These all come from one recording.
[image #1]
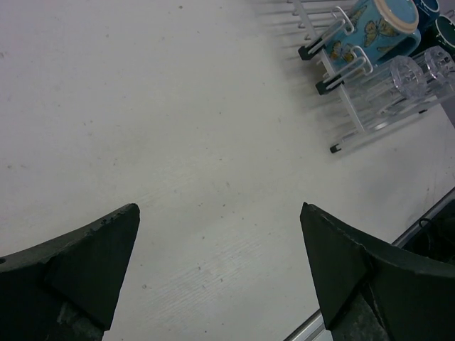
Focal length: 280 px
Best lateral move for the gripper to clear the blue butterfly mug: left.
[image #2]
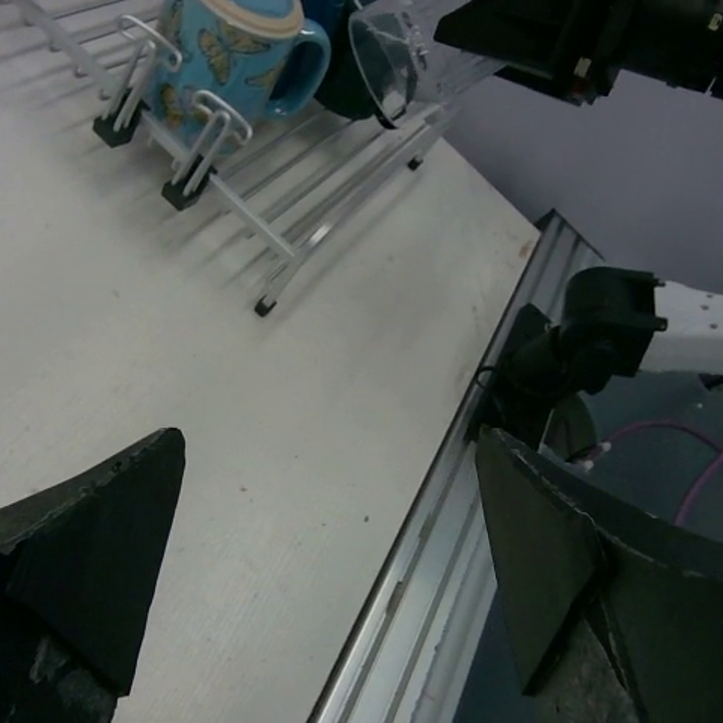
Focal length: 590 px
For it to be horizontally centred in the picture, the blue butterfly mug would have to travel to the right.
